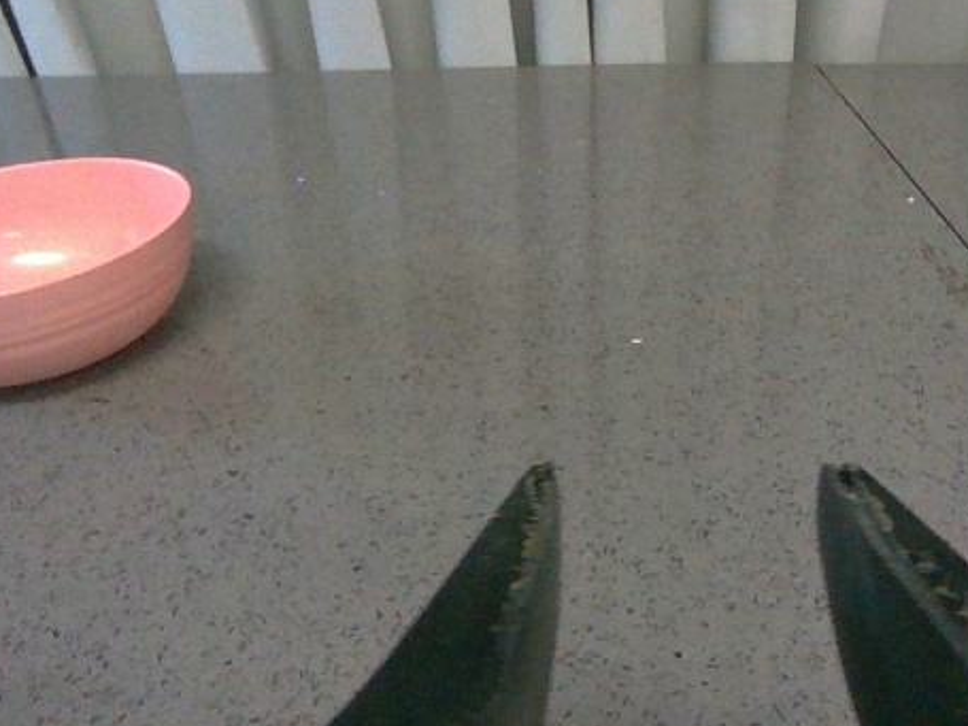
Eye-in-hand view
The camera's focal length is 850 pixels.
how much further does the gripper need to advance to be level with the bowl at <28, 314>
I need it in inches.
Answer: 6.5in
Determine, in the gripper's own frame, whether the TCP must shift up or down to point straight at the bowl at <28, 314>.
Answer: down
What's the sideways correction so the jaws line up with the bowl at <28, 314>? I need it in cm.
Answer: left by 19.8cm
